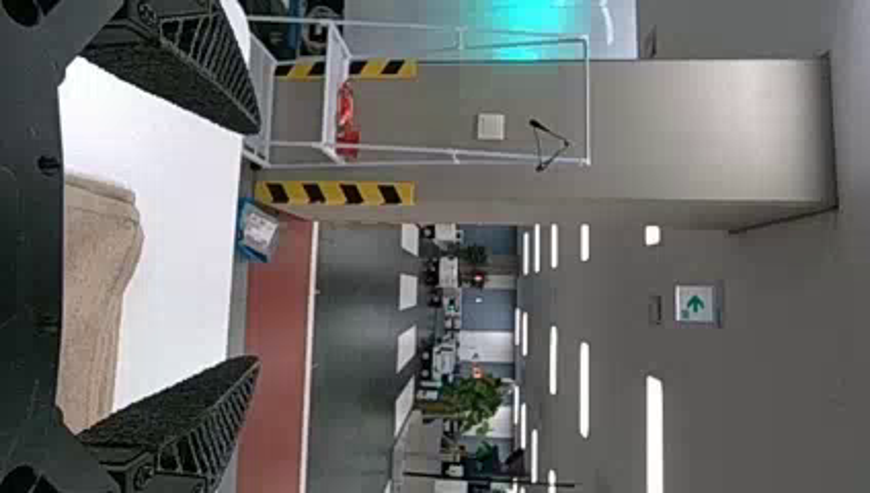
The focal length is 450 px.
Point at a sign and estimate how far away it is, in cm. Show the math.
Location: (696, 296)
Endpoints: (676, 305), (717, 305)
Size in pixels = 717 - 676 = 41 px
Real size ≈ 25.6 cm
Distance from the camera = focal length * real size / size in pixels = 450 * 25.6 / 41 = 281.0 cm
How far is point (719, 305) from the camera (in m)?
2.822
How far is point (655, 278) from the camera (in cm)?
389.6
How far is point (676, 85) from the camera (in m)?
2.056
